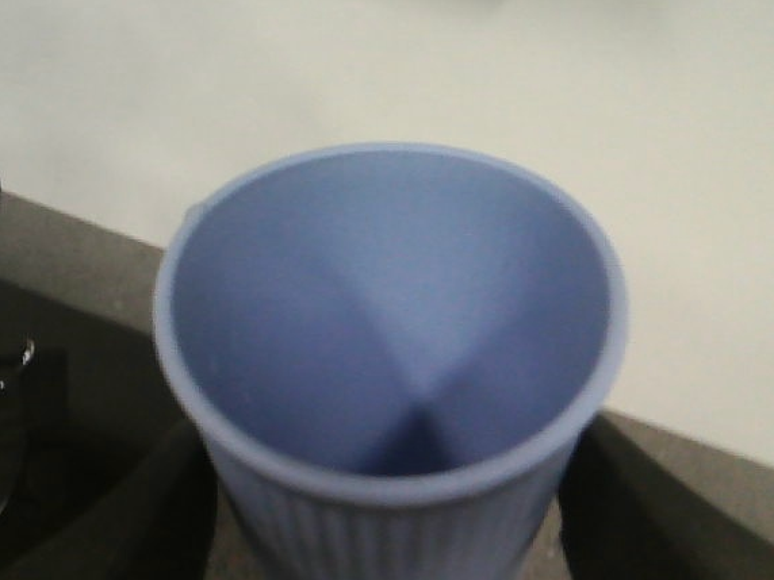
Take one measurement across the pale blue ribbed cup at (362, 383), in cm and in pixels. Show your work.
Real size ≈ 6.3 cm
Endpoints: (169, 383), (610, 383)
Size in the image = 610 − 169 = 441 px
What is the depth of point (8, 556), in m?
0.29
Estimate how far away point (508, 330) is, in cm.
14.5
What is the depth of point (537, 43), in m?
0.39
